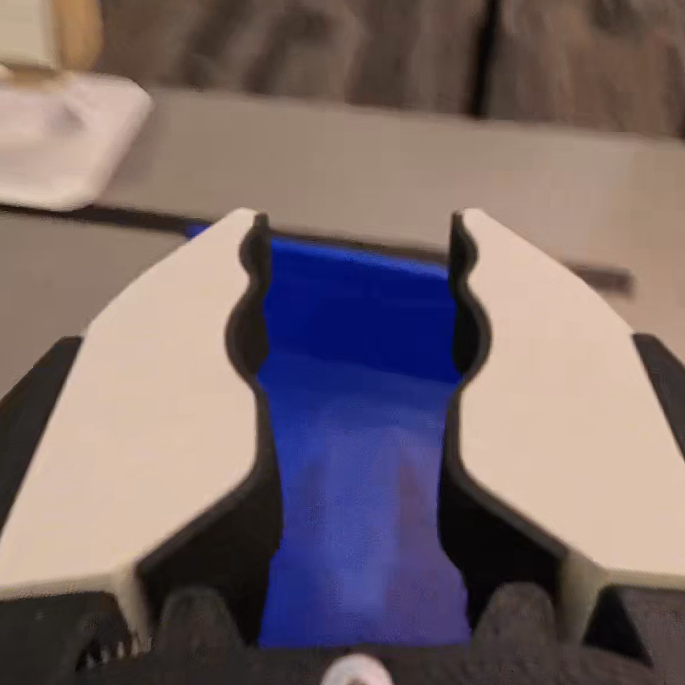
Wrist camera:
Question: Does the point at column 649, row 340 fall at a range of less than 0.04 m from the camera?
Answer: no

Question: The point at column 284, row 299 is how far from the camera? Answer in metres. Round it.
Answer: It's 0.40 m away.

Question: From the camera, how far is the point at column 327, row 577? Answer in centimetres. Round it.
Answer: Depth: 36 cm.

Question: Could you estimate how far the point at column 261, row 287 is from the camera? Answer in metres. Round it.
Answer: 0.12 m.

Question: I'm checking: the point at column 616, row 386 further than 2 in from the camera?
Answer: yes

